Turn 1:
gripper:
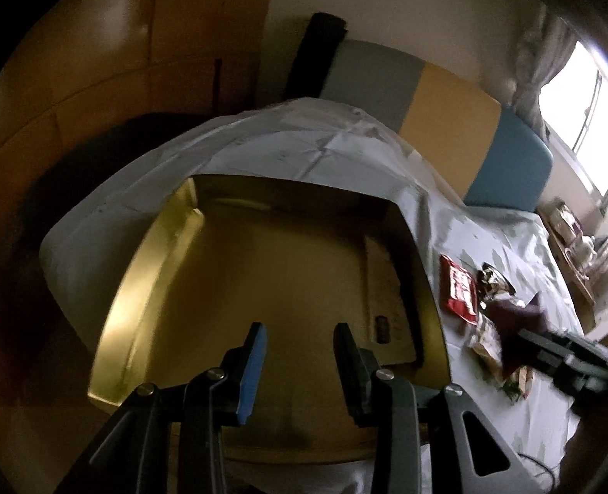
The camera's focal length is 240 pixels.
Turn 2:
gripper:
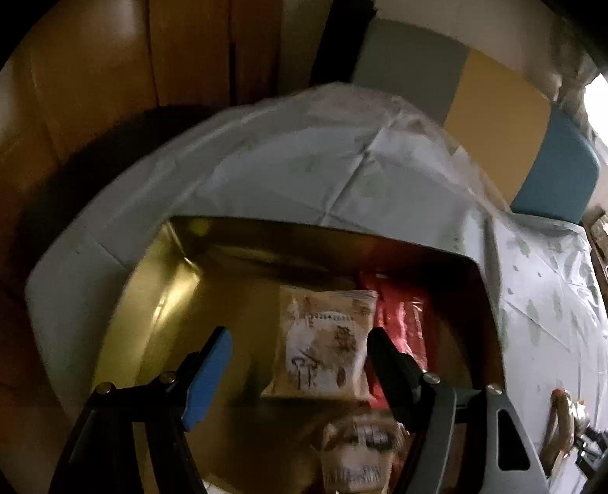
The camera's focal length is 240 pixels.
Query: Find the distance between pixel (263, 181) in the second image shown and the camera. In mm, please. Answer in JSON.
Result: {"value_mm": 288}
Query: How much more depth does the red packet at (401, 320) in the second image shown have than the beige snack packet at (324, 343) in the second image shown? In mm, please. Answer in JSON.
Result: {"value_mm": 22}
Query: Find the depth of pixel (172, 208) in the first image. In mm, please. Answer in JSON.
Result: {"value_mm": 236}
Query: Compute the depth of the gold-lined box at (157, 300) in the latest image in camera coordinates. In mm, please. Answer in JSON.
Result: {"value_mm": 175}
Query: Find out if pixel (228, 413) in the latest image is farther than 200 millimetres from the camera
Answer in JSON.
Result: {"value": false}
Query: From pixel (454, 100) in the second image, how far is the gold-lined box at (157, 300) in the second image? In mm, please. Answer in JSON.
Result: {"value_mm": 956}
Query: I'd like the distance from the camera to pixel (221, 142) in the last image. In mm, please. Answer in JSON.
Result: {"value_mm": 348}
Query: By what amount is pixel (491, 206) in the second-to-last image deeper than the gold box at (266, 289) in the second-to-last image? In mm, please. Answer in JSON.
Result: {"value_mm": 573}
